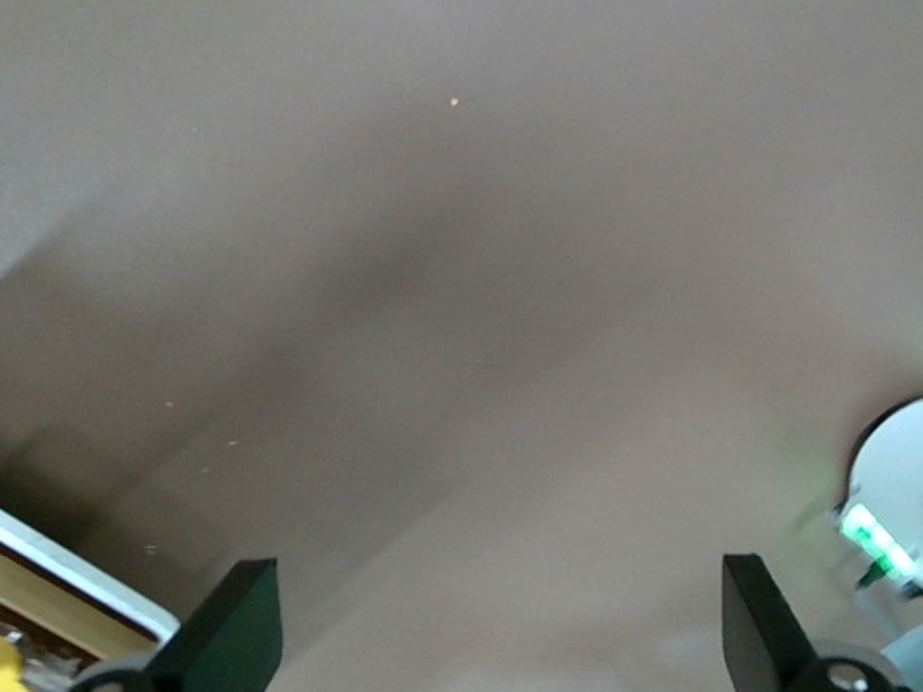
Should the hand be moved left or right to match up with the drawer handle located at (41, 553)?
left

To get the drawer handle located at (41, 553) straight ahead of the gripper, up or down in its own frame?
down

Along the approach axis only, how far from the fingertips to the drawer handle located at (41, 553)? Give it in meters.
0.257

